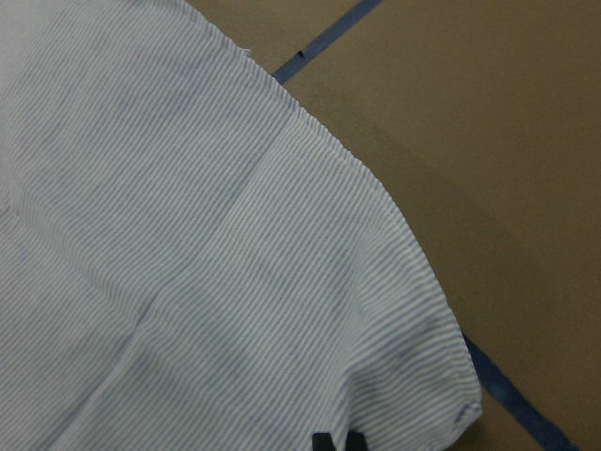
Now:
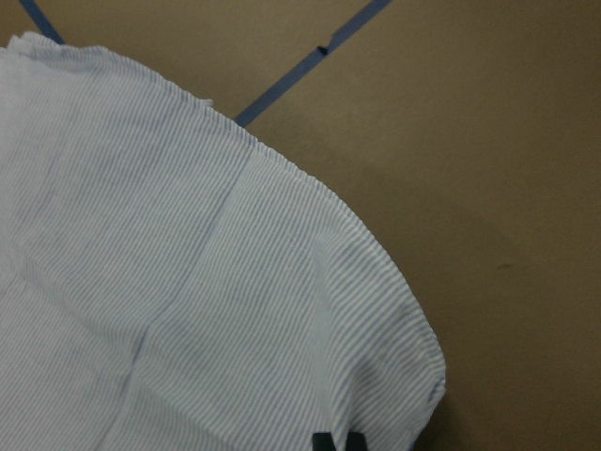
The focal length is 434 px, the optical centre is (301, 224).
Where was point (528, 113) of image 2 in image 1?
out of view
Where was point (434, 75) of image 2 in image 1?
out of view
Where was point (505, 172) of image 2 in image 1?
out of view
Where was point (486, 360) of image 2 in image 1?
out of view
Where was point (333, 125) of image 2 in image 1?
[428, 50]
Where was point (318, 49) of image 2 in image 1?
out of view
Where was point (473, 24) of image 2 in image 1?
out of view
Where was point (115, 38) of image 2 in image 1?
out of view
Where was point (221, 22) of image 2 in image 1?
out of view
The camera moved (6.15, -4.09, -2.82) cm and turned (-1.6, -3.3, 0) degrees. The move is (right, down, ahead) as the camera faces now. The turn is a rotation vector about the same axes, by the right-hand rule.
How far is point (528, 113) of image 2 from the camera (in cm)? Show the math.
Same point in image 1: out of view, so can't triangulate
Estimated depth ≈ 22.7 cm
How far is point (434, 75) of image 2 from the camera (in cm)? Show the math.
Same point in image 1: out of view, so can't triangulate
Estimated depth ≈ 24.7 cm
